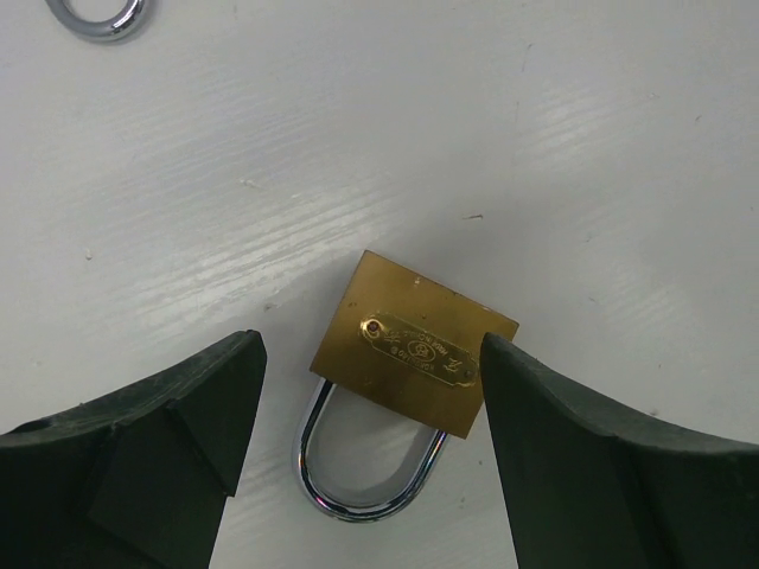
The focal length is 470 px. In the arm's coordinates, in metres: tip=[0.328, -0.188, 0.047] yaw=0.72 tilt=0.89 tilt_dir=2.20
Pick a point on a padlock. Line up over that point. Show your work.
Padlock: at (401, 340)
Going straight down, the gripper lands at: (366, 332)
Offset right in the image ≈ 0.012 m
Offset up in the image ≈ -0.003 m
Image right, in the arm's axes = (cos(yaw), sin(yaw)) = (cos(0.72), sin(0.72)) = (0.752, 0.659)
Image up, in the arm's axes = (-sin(yaw), cos(yaw)) = (-0.659, 0.752)
Move = offset right × image right + offset up × image up = 0.012 × (0.752, 0.659) + (-0.003) × (-0.659, 0.752) = (0.011, 0.006) m
Goal = tip + move = (0.328, -0.188) + (0.011, 0.006) = (0.339, -0.182) m
Distance to move = √(0.011² + 0.006²) = 0.013 m
Lined up already (within 0.02 m)? 0.013 < 0.02, so yes
